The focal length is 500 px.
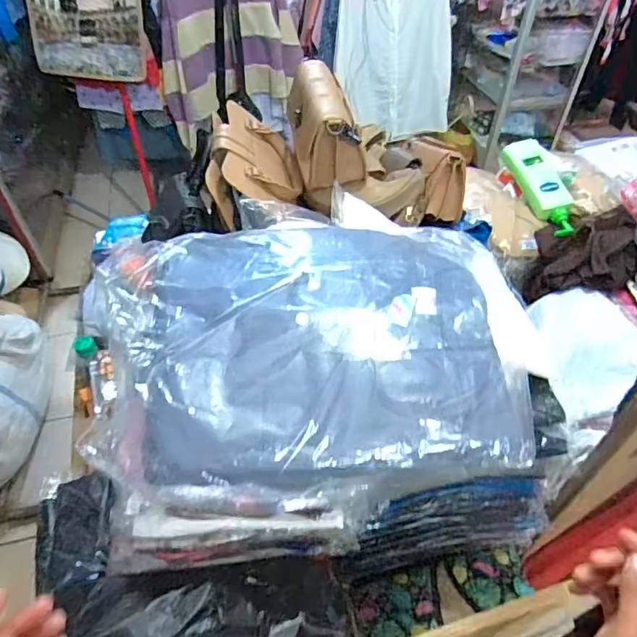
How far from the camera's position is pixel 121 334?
47.1cm

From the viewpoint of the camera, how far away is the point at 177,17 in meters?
2.056

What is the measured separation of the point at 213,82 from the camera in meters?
2.201

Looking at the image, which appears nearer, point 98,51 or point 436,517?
point 436,517

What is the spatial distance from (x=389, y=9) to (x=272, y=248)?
2.033 meters

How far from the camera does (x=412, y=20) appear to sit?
217.1 cm

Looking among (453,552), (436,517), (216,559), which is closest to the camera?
(216,559)

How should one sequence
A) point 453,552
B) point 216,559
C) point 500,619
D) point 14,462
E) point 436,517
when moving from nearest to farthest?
point 500,619 < point 216,559 < point 436,517 < point 453,552 < point 14,462

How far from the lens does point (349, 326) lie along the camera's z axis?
0.497m

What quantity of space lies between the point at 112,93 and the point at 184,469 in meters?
2.299

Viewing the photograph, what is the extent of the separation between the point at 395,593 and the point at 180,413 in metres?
0.553

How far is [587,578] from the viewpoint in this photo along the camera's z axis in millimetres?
422

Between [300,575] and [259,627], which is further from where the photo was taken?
[300,575]

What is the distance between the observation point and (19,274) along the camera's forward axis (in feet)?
6.671

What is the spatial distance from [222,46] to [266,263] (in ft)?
6.396

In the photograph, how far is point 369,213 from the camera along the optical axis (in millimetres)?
727

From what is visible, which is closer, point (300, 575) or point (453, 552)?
point (300, 575)

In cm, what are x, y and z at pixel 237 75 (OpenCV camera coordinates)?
(-35.8, -106.7, 221.6)

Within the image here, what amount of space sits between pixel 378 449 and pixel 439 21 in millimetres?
2229

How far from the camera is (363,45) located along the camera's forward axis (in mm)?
2253

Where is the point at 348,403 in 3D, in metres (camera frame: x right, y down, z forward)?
(0.027, 0.078, 0.460)

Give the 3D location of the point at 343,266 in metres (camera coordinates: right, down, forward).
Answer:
(0.027, -0.057, 0.547)

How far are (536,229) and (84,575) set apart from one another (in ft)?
3.041
